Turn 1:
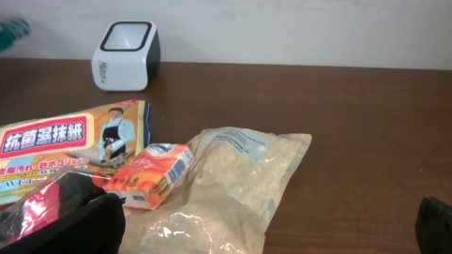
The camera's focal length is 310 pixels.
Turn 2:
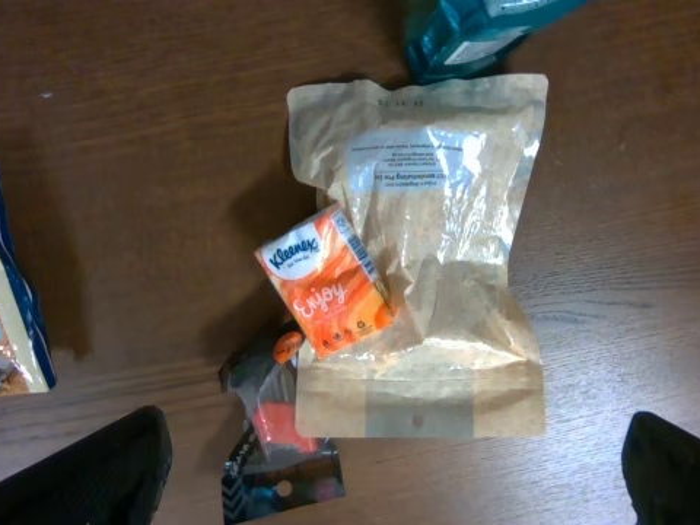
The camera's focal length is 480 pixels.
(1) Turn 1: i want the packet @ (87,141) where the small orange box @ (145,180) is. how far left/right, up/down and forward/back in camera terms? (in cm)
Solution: Right: 9 cm; down: 3 cm; back: 6 cm.
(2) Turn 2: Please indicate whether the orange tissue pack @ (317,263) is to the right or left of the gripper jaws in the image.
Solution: Left.
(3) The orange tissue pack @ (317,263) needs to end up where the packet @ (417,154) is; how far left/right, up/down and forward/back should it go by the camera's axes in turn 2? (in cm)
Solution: Right: 6 cm; up: 6 cm; back: 0 cm.
